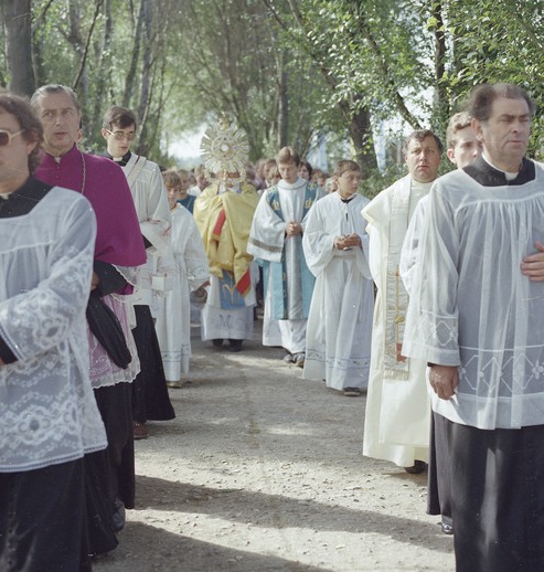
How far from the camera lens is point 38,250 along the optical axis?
3805 mm

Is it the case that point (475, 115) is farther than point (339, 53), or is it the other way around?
point (339, 53)

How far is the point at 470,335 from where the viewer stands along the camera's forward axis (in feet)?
16.3

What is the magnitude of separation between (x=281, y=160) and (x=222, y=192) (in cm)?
191

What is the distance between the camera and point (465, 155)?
596 centimetres

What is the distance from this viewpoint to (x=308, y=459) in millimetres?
7722

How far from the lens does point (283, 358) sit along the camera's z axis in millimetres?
13057

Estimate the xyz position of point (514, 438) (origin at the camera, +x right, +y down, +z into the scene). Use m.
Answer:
(1.03, 0.65, 4.88)

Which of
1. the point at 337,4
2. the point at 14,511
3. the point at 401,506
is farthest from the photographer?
the point at 337,4

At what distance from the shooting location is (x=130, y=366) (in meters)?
5.81

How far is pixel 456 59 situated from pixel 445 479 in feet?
17.6

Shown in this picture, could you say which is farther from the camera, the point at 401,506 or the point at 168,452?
the point at 168,452

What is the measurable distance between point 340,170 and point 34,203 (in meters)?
7.22

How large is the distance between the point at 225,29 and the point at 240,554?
97.3 ft

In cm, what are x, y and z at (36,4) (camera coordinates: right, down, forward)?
(-339, -405, 1640)

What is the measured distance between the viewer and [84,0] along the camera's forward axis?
73.8ft

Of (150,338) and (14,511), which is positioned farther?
(150,338)

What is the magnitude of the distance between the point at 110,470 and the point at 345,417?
3737 millimetres

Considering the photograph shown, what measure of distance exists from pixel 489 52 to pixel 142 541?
486 cm

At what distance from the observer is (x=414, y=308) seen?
513 cm

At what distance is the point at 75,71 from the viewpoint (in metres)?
20.2

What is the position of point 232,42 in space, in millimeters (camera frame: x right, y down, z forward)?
(-1209, -7408, 34712)

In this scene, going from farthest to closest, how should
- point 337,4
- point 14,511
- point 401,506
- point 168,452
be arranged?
point 337,4
point 168,452
point 401,506
point 14,511
